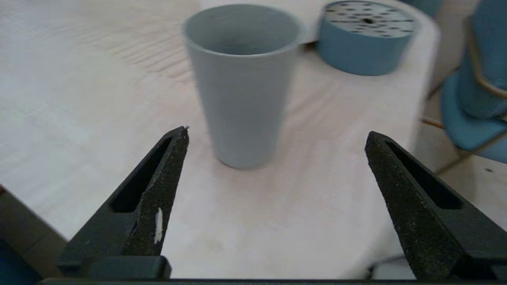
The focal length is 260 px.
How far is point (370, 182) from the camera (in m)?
0.229
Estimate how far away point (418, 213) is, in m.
0.089
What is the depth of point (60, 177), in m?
0.229
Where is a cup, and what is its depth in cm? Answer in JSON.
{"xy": [242, 37], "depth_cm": 20.7}
